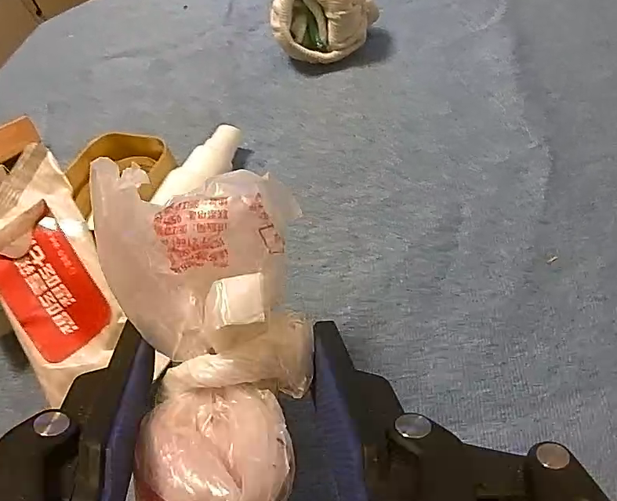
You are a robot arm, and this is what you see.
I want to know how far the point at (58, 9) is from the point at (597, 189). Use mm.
about 1702 millimetres

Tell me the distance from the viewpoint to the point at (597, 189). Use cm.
about 17.5 centimetres

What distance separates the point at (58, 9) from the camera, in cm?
about 132.9 centimetres

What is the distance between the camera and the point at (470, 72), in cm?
about 23.8 centimetres

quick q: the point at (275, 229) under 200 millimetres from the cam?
yes

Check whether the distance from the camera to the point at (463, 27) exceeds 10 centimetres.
yes

